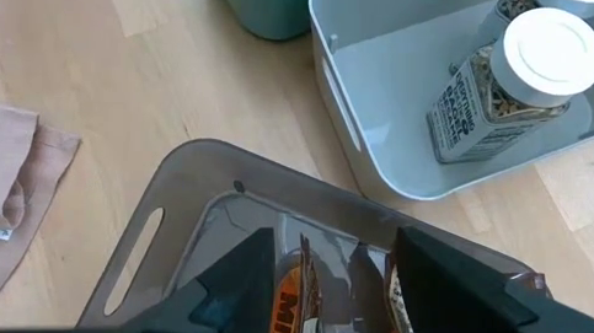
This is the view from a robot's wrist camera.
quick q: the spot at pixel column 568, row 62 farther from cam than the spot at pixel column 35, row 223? No.
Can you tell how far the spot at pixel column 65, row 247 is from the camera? 26 cm.
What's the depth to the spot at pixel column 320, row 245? Maybe 26 cm.
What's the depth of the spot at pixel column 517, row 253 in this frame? It's roughly 26 cm from the lens.
